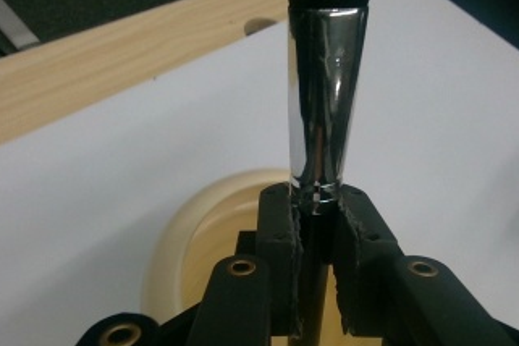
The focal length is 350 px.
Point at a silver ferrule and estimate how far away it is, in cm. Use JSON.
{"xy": [325, 29], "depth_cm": 6.8}
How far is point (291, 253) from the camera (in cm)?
7.9
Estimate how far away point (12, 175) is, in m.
0.22
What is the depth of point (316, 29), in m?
0.07
